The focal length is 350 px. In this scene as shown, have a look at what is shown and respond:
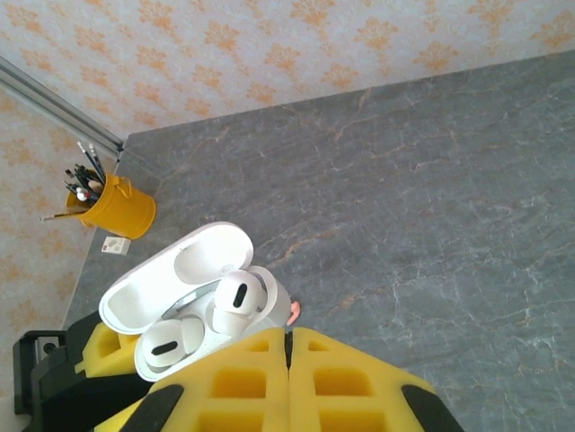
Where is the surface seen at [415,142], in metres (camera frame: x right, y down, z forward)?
(0.177, -0.100, 0.498)

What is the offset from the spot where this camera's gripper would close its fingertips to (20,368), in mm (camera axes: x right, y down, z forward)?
(-122, 34, 63)

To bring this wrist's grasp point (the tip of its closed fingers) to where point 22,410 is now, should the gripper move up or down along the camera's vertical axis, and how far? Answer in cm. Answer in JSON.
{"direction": "down", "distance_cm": 4.9}

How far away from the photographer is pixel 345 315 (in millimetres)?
445

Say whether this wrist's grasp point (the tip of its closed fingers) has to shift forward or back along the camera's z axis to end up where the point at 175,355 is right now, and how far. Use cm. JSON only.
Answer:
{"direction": "forward", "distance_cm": 2.7}

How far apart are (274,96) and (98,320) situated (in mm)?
540

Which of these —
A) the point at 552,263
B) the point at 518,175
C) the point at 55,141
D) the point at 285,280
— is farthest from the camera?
the point at 55,141

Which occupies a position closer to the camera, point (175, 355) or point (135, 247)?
point (175, 355)

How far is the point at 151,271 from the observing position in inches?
4.82

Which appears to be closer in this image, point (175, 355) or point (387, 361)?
point (175, 355)

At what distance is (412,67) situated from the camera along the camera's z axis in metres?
0.522

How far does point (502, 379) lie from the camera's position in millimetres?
355

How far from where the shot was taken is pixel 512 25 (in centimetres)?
43.8

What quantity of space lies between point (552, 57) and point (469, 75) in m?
0.099

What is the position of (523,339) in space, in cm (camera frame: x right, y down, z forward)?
(24.1, 13.1, 36.0)

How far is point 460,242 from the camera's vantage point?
0.422 metres

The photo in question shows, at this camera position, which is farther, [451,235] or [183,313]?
[451,235]

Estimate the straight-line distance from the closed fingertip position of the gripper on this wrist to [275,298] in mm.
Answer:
33

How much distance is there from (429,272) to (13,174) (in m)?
0.745

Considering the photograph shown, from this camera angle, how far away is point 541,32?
1.450 ft

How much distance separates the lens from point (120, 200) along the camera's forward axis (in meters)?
0.591

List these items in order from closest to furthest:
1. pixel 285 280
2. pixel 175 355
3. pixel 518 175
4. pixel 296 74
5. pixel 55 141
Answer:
pixel 175 355
pixel 518 175
pixel 285 280
pixel 296 74
pixel 55 141

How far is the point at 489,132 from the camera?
45.9 centimetres

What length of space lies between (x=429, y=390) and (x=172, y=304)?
0.303 ft

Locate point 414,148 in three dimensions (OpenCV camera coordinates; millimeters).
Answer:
(175, -92, 495)

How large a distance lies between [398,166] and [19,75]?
70.1 centimetres

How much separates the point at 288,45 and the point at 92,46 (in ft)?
1.077
